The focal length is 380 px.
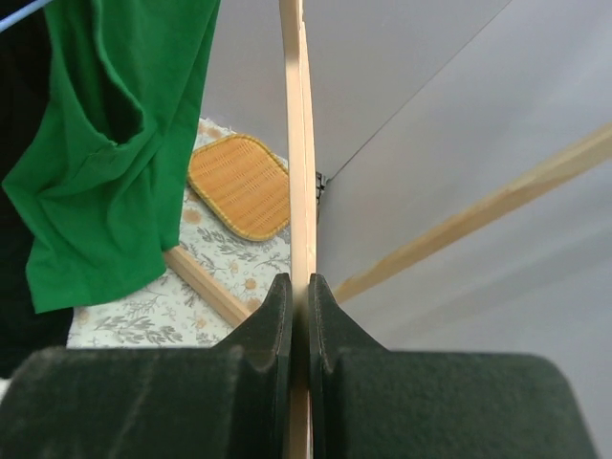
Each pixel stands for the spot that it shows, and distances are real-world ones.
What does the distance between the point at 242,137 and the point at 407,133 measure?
30.8 cm

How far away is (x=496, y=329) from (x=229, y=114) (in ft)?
1.988

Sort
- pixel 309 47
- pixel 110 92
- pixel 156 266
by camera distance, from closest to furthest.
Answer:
pixel 110 92
pixel 156 266
pixel 309 47

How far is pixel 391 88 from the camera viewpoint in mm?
669

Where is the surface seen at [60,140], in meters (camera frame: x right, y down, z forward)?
(-0.243, -0.093, 0.368)

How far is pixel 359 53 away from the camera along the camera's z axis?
0.624 m

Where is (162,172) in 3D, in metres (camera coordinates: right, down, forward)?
(-0.201, -0.085, 0.520)

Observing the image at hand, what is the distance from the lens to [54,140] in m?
0.366

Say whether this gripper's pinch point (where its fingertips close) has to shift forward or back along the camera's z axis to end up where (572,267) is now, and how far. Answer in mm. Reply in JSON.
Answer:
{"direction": "forward", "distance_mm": 156}

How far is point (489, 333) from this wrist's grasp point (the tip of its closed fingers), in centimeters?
27.4

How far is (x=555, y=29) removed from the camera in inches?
17.11

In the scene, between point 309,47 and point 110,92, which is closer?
point 110,92

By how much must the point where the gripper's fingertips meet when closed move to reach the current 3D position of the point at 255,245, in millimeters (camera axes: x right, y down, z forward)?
(-85, 0, 494)

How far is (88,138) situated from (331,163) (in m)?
0.559

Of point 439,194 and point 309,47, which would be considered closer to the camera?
point 439,194

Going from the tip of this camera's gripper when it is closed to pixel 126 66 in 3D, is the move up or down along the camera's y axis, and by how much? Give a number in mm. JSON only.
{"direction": "up", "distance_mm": 161}

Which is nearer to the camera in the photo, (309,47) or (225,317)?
(225,317)

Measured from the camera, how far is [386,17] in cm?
57.6

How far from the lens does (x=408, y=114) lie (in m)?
0.662

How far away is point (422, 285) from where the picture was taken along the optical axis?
1.495 ft

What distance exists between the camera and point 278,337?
84 mm

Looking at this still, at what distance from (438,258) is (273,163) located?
406 mm

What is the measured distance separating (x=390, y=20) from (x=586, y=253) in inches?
17.98

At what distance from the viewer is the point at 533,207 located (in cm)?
36.1

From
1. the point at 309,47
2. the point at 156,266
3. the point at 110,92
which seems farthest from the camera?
the point at 309,47

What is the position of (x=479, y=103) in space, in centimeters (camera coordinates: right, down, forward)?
(23.2, -17.4, 49.9)

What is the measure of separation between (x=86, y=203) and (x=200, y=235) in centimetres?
17.4
